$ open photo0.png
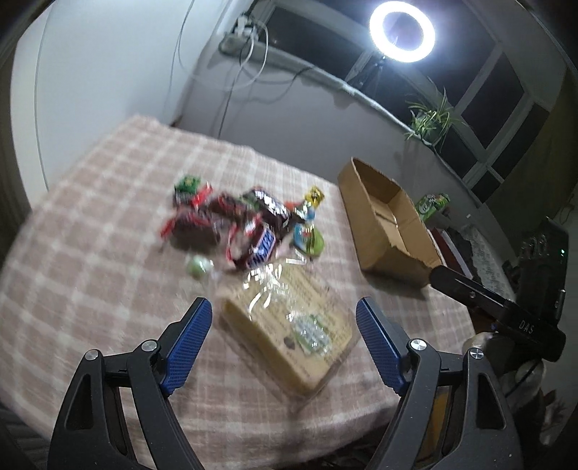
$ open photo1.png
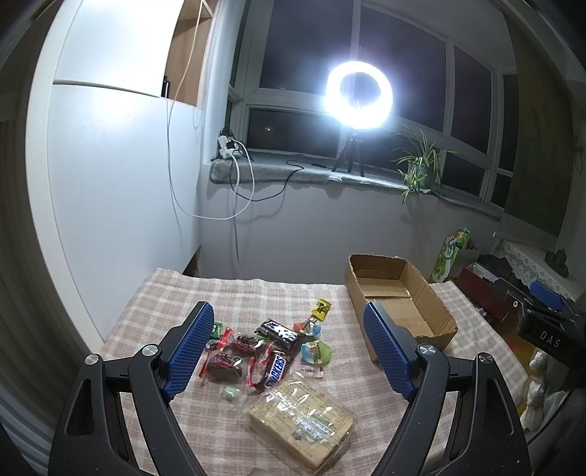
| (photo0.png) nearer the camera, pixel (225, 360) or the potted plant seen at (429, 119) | Pixel (225, 360). |
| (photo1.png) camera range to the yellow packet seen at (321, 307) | 16.0 inches. |
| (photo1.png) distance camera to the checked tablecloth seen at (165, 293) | 15.1 inches. |
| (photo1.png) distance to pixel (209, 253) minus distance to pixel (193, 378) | 24.7 inches. |
